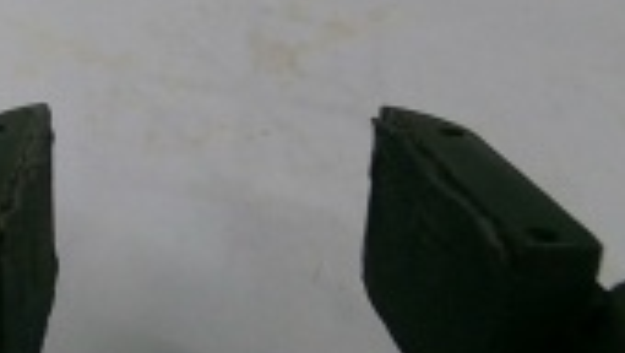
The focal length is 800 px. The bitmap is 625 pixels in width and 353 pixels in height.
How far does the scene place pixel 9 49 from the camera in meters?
0.162

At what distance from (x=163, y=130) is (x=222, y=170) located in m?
0.015

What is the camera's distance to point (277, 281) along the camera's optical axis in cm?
14.5

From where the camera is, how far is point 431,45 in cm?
19.7

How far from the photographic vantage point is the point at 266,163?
16.1cm

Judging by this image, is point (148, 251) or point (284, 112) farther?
point (284, 112)

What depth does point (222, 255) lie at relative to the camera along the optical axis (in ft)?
0.476

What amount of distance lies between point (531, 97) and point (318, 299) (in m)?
0.079

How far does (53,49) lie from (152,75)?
0.074ft

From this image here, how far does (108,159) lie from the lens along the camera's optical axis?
151 mm

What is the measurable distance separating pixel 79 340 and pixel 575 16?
0.502ft

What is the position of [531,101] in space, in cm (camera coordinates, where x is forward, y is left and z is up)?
(19.3, -4.8, 1.7)

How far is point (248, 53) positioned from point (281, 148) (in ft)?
0.091

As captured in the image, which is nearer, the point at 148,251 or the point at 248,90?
the point at 148,251

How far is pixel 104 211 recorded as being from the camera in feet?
0.472

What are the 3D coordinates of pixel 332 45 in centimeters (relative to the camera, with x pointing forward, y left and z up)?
(18.8, -0.4, 3.0)

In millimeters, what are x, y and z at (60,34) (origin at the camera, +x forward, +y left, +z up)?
(168, 55, 31)

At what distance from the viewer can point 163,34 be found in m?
0.176

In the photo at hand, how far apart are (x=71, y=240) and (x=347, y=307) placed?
0.164 feet

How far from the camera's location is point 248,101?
0.170 meters
